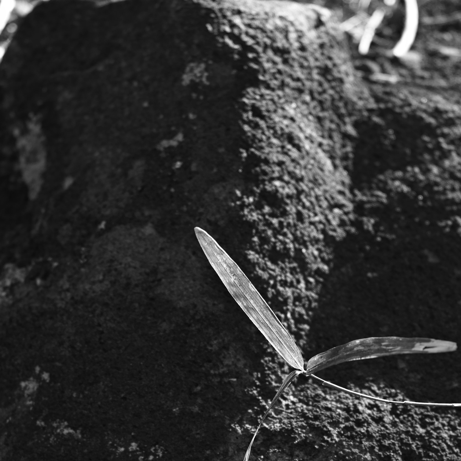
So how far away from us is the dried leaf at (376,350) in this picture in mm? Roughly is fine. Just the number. 563
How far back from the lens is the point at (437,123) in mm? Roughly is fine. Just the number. 658
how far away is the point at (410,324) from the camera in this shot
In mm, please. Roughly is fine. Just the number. 603
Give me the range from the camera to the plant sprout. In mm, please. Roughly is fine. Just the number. 561
